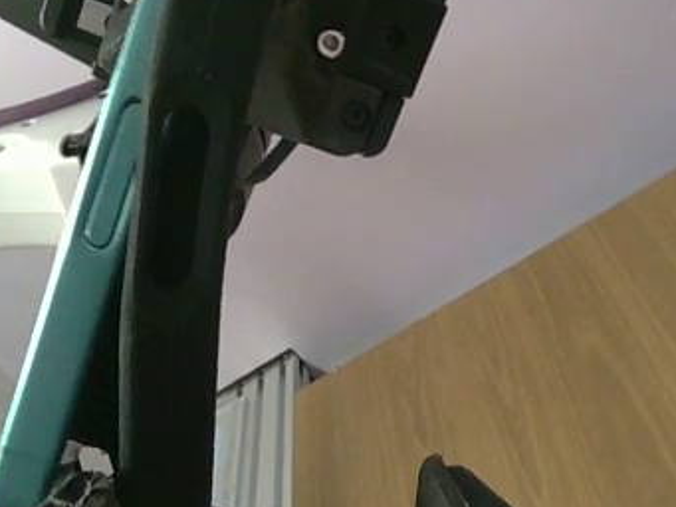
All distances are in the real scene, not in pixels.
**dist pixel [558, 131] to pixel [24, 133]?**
506 mm

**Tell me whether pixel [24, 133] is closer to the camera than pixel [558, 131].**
yes

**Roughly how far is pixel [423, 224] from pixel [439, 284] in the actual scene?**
70 mm

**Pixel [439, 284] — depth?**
788 mm

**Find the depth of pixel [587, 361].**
572 mm

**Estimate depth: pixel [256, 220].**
752 mm

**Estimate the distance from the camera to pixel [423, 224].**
754 mm

